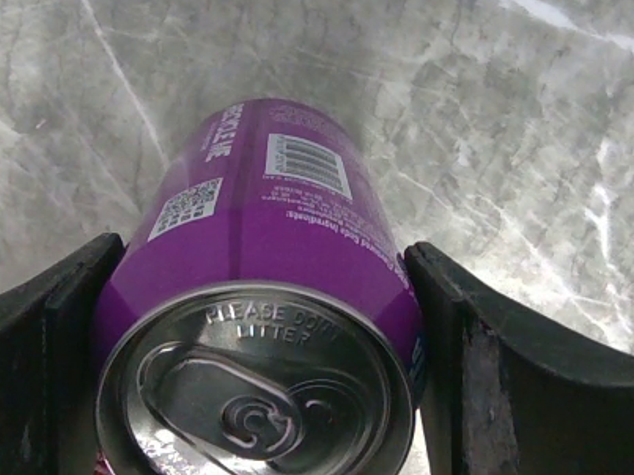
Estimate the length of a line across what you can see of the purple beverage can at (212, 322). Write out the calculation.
True size: about 5.9 cm
Edges: (94, 327), (419, 314)
Size in pixels = sqrt((419 - 94)^2 + (327 - 314)^2) = 325 px
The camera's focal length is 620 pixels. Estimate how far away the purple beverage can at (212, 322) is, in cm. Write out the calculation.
Distance from the camera = focal length * true size / size in pixels = 620 * 5.9 / 325 = 11.3 cm
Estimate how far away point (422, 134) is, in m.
0.207
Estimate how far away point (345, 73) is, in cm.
20.5
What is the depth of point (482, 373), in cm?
8.9
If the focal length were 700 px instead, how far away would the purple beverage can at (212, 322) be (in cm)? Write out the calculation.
Distance from the camera = focal length * true size / size in pixels = 700 * 5.9 / 325 = 12.7 cm
